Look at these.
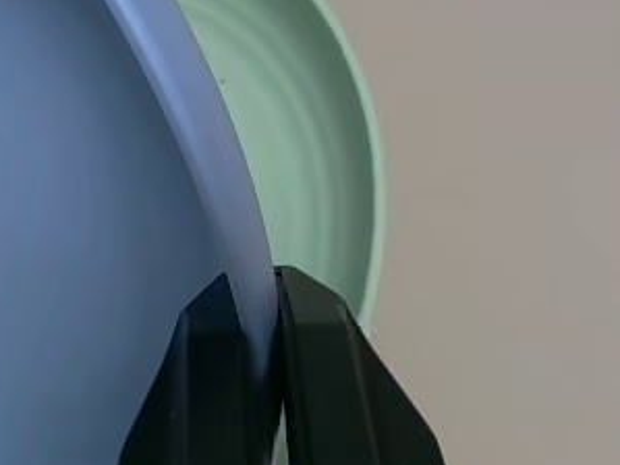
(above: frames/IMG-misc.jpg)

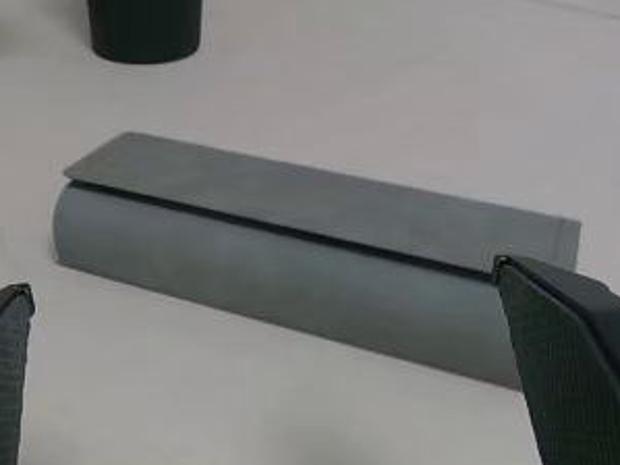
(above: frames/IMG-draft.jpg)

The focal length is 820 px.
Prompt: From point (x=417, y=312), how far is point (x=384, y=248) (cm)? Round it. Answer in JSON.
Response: {"value_cm": 2}

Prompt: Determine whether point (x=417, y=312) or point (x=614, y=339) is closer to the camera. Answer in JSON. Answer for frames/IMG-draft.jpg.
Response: {"value": "point (x=614, y=339)"}

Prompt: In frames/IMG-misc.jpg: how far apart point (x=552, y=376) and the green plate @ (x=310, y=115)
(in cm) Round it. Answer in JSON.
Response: {"value_cm": 9}

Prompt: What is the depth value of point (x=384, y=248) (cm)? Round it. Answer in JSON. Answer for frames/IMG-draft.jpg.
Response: {"value_cm": 22}

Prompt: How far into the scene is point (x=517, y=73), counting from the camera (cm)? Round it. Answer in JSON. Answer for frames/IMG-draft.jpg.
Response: {"value_cm": 45}

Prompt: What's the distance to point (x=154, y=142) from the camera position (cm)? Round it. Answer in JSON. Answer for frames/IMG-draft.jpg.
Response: {"value_cm": 28}

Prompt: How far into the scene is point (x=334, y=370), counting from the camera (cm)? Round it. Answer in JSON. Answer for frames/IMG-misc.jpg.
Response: {"value_cm": 10}

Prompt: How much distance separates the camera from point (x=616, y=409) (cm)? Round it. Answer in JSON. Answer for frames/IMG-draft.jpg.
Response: {"value_cm": 9}

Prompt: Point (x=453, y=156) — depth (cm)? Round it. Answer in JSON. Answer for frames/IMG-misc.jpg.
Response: {"value_cm": 21}

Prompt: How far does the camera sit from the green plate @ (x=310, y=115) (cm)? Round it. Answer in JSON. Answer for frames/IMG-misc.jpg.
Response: {"value_cm": 21}

